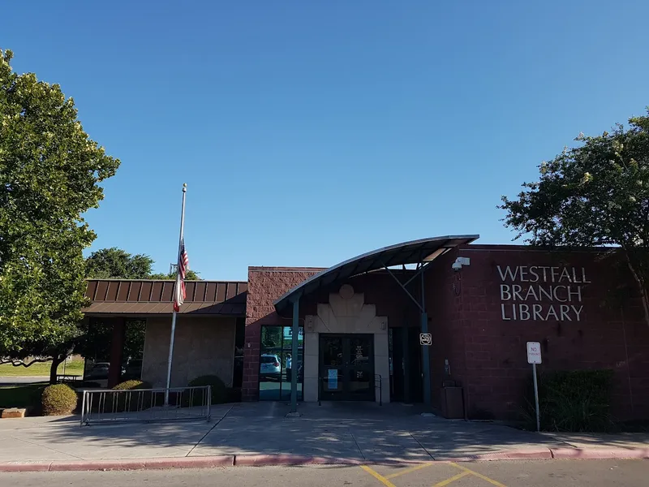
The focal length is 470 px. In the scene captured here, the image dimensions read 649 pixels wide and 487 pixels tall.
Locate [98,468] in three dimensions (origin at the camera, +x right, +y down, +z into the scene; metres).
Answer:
(-4.10, 4.08, 8.46)

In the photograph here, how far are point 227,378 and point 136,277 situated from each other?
1183 inches

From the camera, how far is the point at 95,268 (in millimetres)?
22156

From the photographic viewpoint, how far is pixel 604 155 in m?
12.4

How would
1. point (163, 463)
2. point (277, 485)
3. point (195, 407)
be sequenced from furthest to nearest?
1. point (195, 407)
2. point (163, 463)
3. point (277, 485)

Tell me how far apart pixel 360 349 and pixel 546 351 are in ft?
22.6

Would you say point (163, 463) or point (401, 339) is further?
point (401, 339)

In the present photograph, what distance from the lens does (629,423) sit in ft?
42.5

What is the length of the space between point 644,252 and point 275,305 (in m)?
11.0

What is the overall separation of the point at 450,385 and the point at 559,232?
17.4 feet

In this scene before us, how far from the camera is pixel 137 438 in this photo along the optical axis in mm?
10633

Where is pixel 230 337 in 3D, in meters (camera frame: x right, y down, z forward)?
(-4.06, 4.06, 20.23)

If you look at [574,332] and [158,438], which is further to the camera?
[574,332]

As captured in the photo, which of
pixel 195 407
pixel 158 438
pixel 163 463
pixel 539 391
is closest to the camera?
pixel 163 463

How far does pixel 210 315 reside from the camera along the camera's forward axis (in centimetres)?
1900

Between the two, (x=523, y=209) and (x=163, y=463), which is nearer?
(x=163, y=463)

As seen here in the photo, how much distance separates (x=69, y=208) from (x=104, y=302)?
4905 mm

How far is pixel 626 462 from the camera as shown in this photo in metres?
8.88

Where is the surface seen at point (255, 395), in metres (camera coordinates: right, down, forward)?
(-2.61, 5.73, 17.56)

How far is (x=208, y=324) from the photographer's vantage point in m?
20.3

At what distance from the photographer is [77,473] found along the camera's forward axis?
26.9 ft

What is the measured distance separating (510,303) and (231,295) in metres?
11.3

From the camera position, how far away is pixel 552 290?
13.9 metres
